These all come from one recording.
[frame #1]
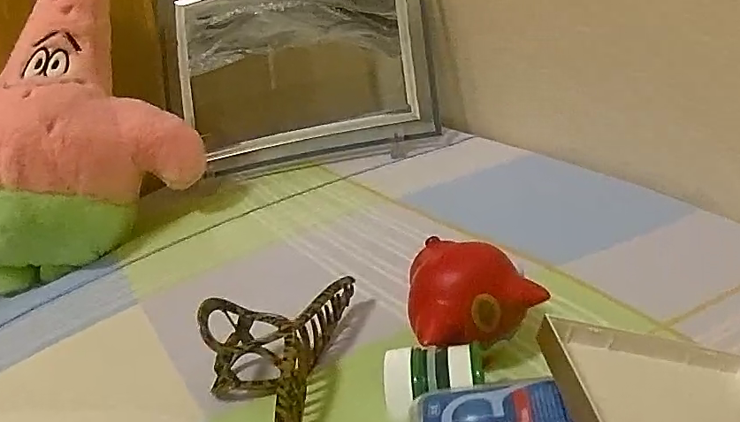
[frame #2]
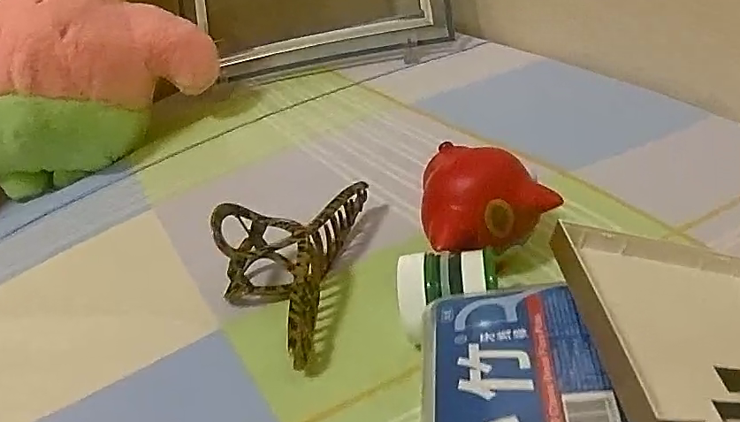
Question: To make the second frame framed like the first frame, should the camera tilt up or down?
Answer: up

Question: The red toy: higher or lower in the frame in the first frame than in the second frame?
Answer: lower

